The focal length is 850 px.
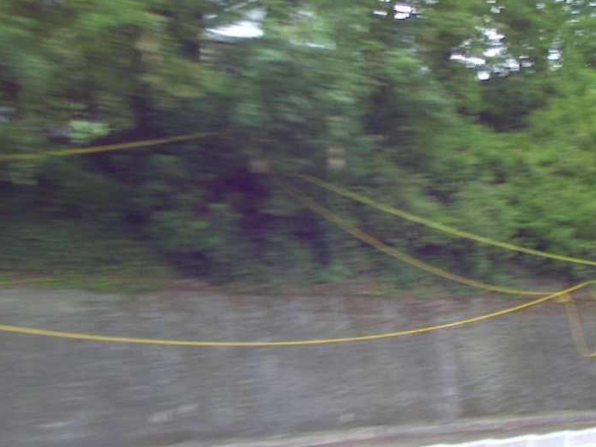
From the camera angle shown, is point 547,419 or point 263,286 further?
point 547,419

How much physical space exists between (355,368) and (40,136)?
17.8 ft

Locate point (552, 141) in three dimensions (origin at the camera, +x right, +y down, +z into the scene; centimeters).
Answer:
(481, -145, 1641)

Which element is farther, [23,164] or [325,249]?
[325,249]

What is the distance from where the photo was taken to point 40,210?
1083cm

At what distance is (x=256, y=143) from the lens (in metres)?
11.5

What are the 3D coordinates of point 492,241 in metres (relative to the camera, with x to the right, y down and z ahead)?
(3.35, 0.32, 14.83)

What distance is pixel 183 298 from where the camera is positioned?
1124 centimetres

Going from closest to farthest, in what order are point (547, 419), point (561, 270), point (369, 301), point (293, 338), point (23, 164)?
point (23, 164), point (293, 338), point (369, 301), point (547, 419), point (561, 270)

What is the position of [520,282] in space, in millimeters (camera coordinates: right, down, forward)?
(4013, 1026, 15368)

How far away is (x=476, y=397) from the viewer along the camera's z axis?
45.4ft

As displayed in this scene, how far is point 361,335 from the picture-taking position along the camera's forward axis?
12.7 meters

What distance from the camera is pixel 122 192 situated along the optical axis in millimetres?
11040

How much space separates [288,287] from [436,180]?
3.96m

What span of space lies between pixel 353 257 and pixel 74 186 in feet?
16.0

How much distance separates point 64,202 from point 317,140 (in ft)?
11.6

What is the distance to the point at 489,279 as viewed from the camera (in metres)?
15.1

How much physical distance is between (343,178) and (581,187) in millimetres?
5144

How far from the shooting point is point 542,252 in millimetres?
15721

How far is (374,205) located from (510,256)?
3.44 m

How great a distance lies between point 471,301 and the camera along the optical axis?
14.4 meters

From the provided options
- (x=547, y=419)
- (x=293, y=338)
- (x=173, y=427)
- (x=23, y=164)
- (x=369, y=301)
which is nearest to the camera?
(x=23, y=164)
